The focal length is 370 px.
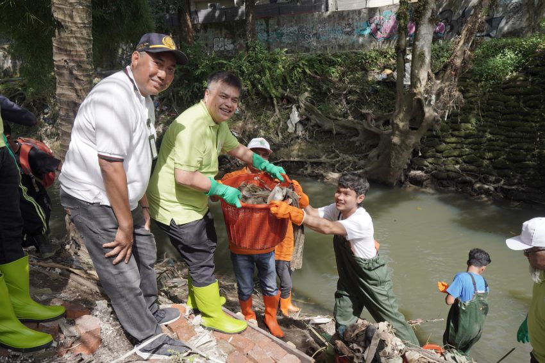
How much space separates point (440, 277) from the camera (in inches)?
231

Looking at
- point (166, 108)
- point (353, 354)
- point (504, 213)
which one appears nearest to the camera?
point (353, 354)

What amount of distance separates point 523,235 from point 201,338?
241 centimetres

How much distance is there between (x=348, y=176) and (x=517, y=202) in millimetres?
7529

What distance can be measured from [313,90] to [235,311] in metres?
9.38

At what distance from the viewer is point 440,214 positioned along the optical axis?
826 cm

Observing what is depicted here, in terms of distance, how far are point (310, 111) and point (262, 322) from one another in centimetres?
899

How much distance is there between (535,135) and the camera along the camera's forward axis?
8.68m

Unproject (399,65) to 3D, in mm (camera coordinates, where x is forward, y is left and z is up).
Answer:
(8945, -3042, 2766)

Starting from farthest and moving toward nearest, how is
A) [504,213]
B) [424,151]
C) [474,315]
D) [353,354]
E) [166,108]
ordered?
[166,108], [424,151], [504,213], [474,315], [353,354]

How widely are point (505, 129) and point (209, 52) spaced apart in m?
11.8

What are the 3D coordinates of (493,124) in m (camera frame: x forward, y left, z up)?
(9.28, -5.48, 1.41)

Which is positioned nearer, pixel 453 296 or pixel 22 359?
pixel 22 359

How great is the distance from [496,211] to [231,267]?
20.0ft

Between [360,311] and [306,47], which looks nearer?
[360,311]

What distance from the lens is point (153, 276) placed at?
2797 millimetres

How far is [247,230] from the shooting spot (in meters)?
2.87

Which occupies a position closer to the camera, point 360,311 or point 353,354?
point 353,354

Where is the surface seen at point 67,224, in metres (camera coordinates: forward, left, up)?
(4.45, 2.43, -0.51)

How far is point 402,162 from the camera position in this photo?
974cm

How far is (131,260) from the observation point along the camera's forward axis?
96.7 inches

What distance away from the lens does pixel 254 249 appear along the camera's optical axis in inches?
118

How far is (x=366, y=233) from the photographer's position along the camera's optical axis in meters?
3.09
